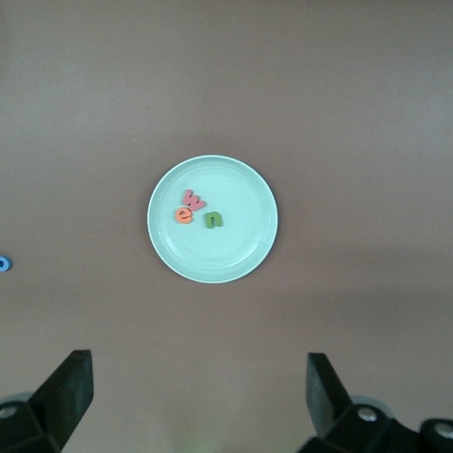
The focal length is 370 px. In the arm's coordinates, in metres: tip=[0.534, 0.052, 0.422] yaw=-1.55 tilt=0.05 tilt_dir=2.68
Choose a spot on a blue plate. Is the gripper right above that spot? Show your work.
Blue plate: pixel (217, 254)
Going straight down, the gripper lands at: (223, 224)
Error right in the image ≈ -0.010 m
Error up in the image ≈ -0.048 m
Image right, in the arm's axes = (cos(yaw), sin(yaw)) = (cos(-1.55), sin(-1.55)) = (0.021, -1.000)
Image up, in the arm's axes = (-sin(yaw), cos(yaw)) = (1.000, 0.021)
Move = error right × image right + error up × image up = -0.010 × (0.021, -1.000) + (-0.048) × (1.000, 0.021) = (-0.048, 0.009) m
Goal = tip + move = (0.534, 0.052) + (-0.048, 0.009) = (0.486, 0.061) m
Distance to move = √((-0.048)² + 0.009²) = 0.049 m
Lined up (within 0.02 m)? 0.049 ≥ 0.02, so no
